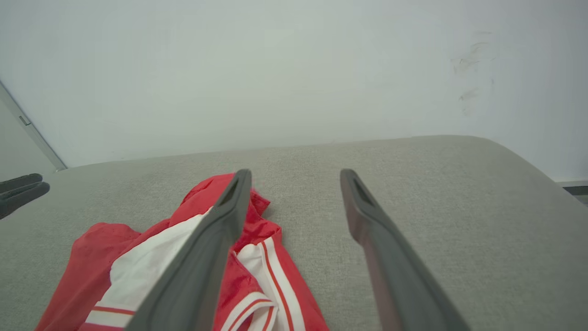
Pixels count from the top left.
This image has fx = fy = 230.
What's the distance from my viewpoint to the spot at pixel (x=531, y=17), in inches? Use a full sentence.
Looking through the camera, the spot at pixel (x=531, y=17) is about 17.6 in away.
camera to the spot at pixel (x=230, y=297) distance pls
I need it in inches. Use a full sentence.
The spot at pixel (x=230, y=297) has a depth from the camera of 7.6 in.
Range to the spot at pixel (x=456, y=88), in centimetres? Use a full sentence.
The spot at pixel (x=456, y=88) appears at a camera distance of 54.5 cm.
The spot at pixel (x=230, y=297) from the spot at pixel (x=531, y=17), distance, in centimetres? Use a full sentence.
The distance separating the spot at pixel (x=230, y=297) and the spot at pixel (x=531, y=17) is roughly 76.2 cm.
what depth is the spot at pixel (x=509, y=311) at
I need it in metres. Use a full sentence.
The distance from the camera to the spot at pixel (x=509, y=311) is 0.183 m.
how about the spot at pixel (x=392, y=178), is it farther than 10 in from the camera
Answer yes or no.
Yes.
